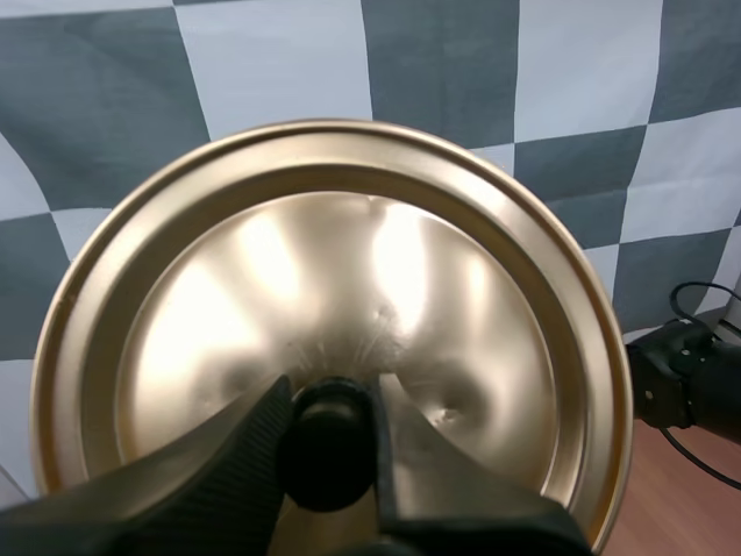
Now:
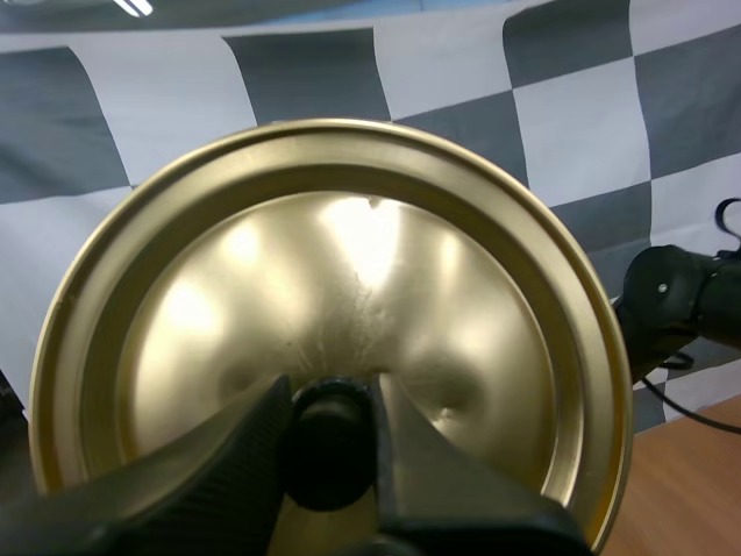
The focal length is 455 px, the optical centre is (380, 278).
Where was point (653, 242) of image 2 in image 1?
[629, 196]
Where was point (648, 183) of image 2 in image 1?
[644, 127]
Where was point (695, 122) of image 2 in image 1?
[712, 61]
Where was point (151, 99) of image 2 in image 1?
out of view
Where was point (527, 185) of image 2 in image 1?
[515, 110]
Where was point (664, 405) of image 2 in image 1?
hidden
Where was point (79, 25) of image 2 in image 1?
out of view
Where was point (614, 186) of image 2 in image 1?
[609, 126]
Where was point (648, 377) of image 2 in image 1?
hidden
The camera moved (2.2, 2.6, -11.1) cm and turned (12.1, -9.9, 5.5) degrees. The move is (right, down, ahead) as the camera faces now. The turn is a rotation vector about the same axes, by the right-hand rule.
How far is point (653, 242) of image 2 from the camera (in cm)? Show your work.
In image 1: (629, 196)
Lens distortion: small
With the camera's turn undone = (629, 196) rotated by (-12.1, 9.9, -5.5) degrees = (730, 260)
Parallax in x = 730 − 653 = 77 px
Pixels from centre = 730 − 380 = 350 px
Depth = (focal length × move right − pixels from centre × move ahead) / parallax = (455 × 2.2 − 350 × (-11.1)) / 77 = (1001 − (-3885)) / 77 = 4886 / 77 = 63.5 cm
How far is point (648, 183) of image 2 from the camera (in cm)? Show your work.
In image 1: (644, 127)
Lens distortion: small
With the camera's turn undone = (644, 127) rotated by (-12.1, 9.9, -5.5) degrees = (730, 187)
Parallax in x = 730 − 648 = 82 px
Pixels from centre = 730 − 380 = 350 px
Depth = (focal length × move right − pixels from centre × move ahead) / parallax = (455 × 2.2 − 350 × (-11.1)) / 82 = (1001 − (-3885)) / 82 = 4886 / 82 = 59.6 cm
